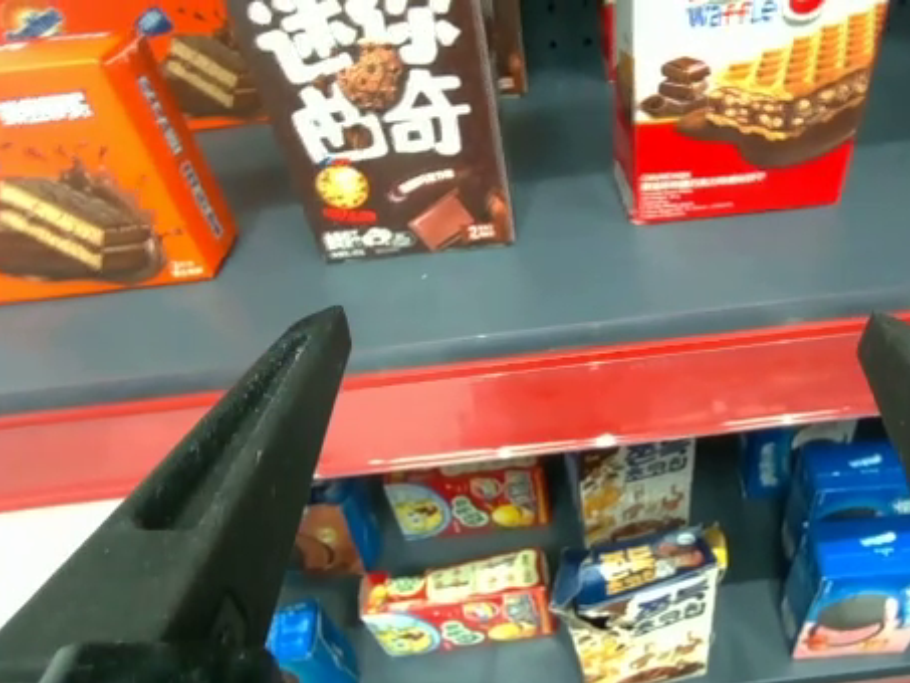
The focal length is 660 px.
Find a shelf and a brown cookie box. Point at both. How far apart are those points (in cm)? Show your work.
Shelf: pixel (573, 282), depth ≈ 28.4 cm
Brown cookie box: pixel (382, 121), depth ≈ 26.3 cm
Gap across the image ≈ 9.9 cm
Depth gap = 28.4 − 26.3 = 2.1 cm
Total distance = √(gap across the image² + depth gap²) = √(9.9² + 2.1²) = 10.1 cm
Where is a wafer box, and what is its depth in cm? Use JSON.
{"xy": [744, 101], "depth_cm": 27.2}
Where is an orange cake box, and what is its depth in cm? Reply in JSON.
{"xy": [59, 171], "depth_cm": 26.8}
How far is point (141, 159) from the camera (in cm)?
26.8
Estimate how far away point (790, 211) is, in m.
0.311
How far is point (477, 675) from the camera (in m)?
0.572
